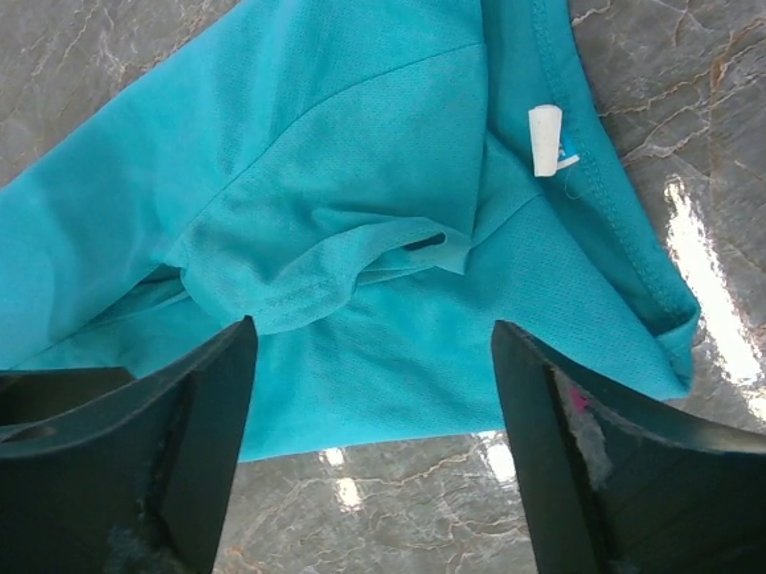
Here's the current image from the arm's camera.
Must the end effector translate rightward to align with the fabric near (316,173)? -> no
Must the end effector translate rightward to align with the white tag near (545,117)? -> yes
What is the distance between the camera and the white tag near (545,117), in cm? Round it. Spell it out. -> nineteen centimetres
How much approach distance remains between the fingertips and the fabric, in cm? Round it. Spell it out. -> ten centimetres
